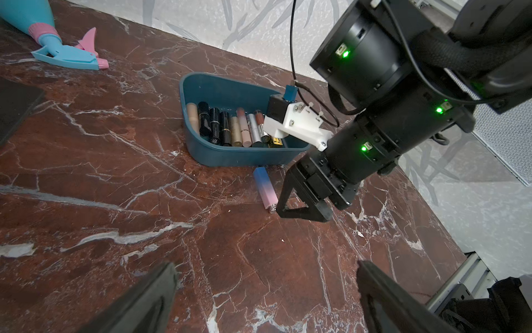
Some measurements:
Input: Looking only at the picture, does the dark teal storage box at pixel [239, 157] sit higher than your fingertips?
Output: yes
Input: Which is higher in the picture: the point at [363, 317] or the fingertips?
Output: the fingertips
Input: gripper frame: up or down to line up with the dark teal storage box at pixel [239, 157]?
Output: down
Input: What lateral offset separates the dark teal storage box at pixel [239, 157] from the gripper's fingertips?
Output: 4.1 centimeters to the left
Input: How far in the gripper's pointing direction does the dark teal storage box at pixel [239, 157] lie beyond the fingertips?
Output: roughly 21.5 centimeters
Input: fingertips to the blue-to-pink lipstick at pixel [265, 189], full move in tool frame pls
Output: 0.2 centimeters to the right / 9.2 centimeters down / 20.8 centimeters forward
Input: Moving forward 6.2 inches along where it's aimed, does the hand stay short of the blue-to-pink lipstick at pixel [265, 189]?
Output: yes
